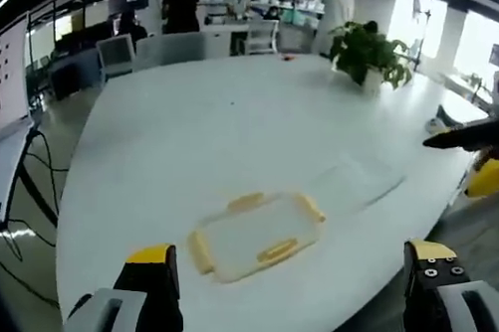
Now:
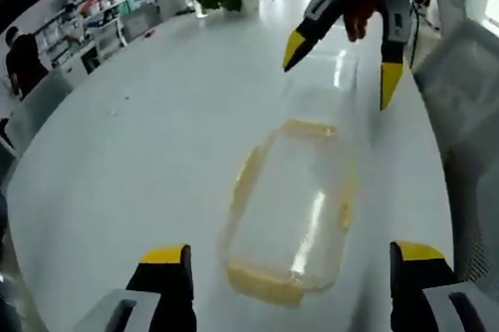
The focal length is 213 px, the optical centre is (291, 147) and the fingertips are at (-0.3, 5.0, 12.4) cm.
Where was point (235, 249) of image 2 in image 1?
[205, 229]
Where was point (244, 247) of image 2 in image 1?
[211, 232]
